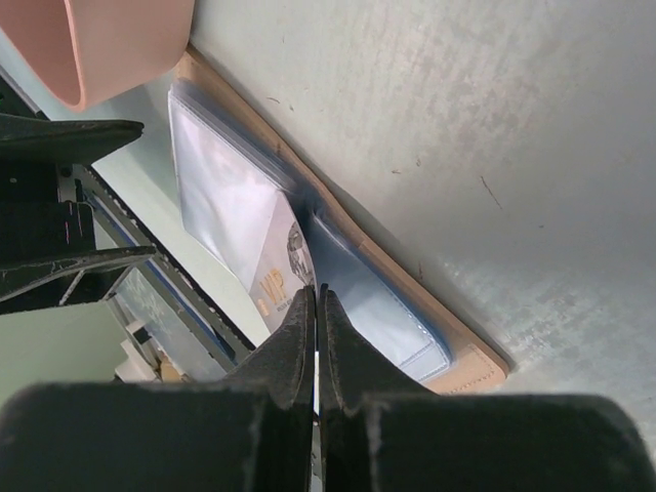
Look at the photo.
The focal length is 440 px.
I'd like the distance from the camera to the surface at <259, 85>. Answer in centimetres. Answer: Its depth is about 14.0 centimetres.
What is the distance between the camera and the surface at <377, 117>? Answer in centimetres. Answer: About 11.2 centimetres from the camera.
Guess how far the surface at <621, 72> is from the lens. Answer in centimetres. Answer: It's 6.9 centimetres away.
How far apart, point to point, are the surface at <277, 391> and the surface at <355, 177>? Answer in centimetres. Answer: roughly 7.7 centimetres
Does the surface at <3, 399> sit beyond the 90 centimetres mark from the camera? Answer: Yep
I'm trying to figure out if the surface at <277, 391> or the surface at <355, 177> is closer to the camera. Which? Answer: Closer: the surface at <277, 391>
